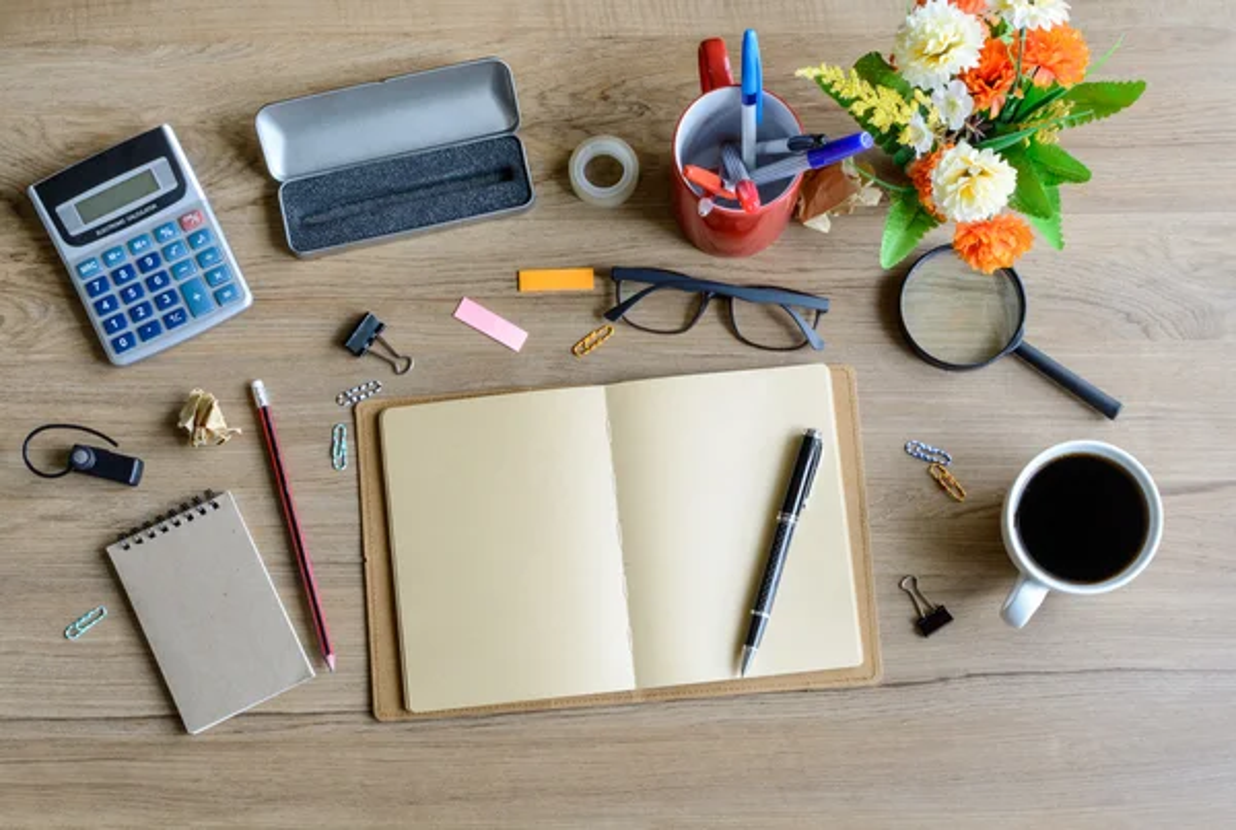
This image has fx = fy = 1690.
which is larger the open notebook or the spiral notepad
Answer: It's the open notebook.
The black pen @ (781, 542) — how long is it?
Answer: 15.5 cm.
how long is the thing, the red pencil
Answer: around 18.2 cm
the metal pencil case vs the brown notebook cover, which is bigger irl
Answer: The brown notebook cover, by longest dimension.
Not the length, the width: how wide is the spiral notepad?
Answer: Looks like 8.3 cm.
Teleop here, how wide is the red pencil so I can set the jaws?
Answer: Around 0.8 cm across.
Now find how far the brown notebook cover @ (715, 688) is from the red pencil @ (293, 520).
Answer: My estimate is 27.7 cm.
